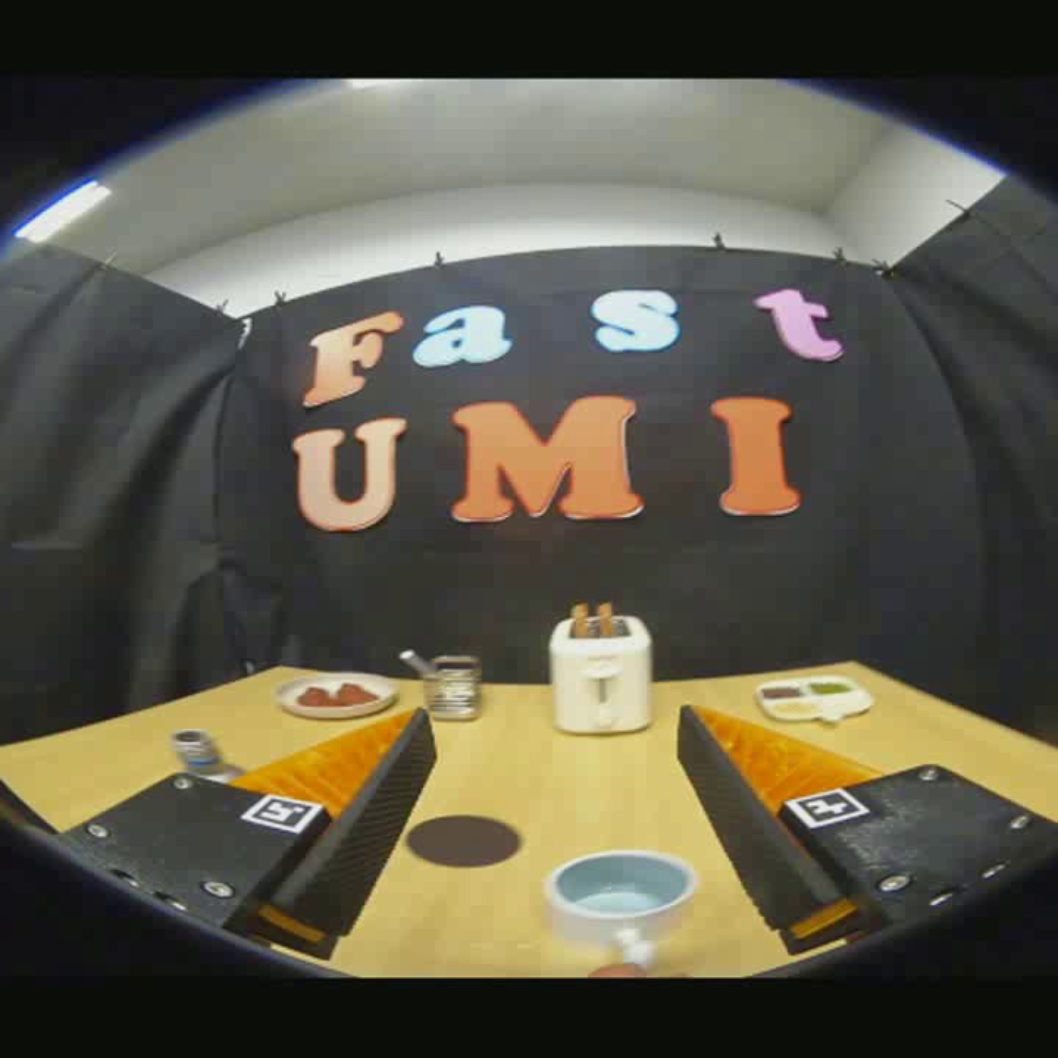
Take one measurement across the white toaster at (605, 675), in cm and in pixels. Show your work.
True span ≈ 12.2 cm
Edge pixels: (551, 675), (650, 675)
Apparent span = 650 - 551 = 99 px
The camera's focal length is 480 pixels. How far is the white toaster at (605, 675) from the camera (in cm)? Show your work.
Distance from the camera = focal length · true span / apparent span = 480 · 12.2 / 99 = 59.2 cm
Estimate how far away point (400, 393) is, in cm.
92.3
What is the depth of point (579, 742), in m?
0.55
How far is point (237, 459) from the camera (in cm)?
102.1
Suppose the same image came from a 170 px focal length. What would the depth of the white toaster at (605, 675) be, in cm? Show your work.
Distance from the camera = focal length · true span / apparent span = 170 · 12.2 / 99 = 20.9 cm
